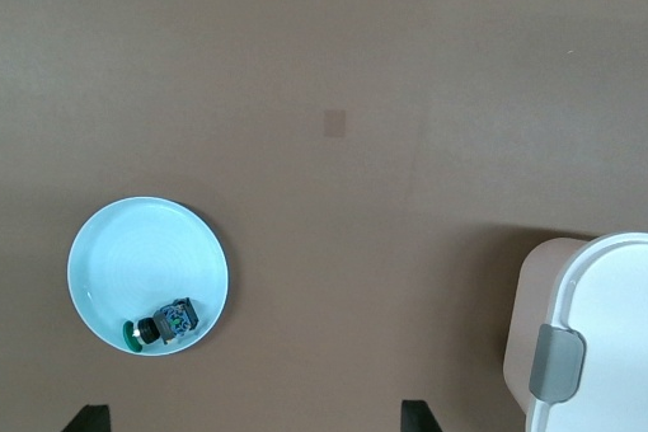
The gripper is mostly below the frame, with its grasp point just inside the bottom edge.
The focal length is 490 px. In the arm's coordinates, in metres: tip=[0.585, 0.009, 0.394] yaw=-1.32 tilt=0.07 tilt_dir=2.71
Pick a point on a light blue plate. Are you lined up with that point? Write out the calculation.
Light blue plate: at (142, 254)
Spot straight below the gripper: (296, 233)
Error right in the picture ~ -0.178 m
Error up in the picture ~ -0.023 m
Picture right, in the arm's axes = (cos(yaw), sin(yaw)) = (cos(-1.32), sin(-1.32)) = (0.248, -0.969)
Picture up, in the arm's axes = (-sin(yaw), cos(yaw)) = (0.969, 0.248)
Move = error right * picture right + error up * picture up = -0.178 * (0.248, -0.969) + (-0.023) * (0.969, 0.248) = (-0.066, 0.167) m
Goal = tip + move = (0.585, 0.009) + (-0.066, 0.167) = (0.519, 0.176) m
Distance to move = sqrt((-0.066)**2 + 0.167**2) = 0.180 m
Lined up (within 0.02 m)? 0.180 >= 0.02, so no
